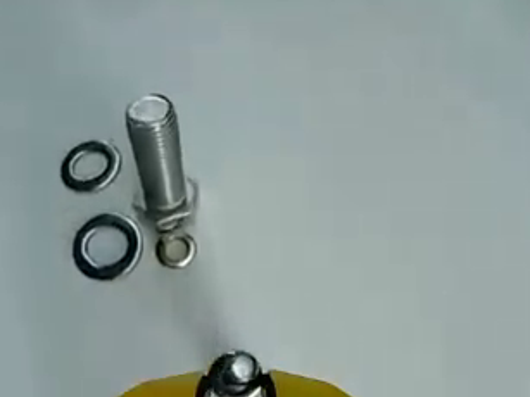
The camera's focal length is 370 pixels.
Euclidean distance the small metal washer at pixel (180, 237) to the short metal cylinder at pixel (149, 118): 6.8cm
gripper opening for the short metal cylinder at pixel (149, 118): 1.8cm
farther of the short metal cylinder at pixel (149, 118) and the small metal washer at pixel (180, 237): The small metal washer
